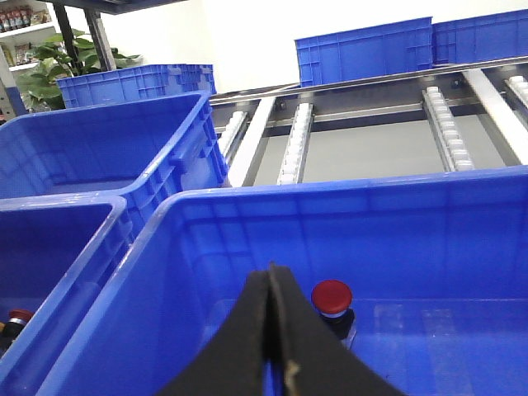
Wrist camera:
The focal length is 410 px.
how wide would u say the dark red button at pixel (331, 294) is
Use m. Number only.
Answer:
0.039
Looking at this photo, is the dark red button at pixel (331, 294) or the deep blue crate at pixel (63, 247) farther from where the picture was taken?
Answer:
deep blue crate
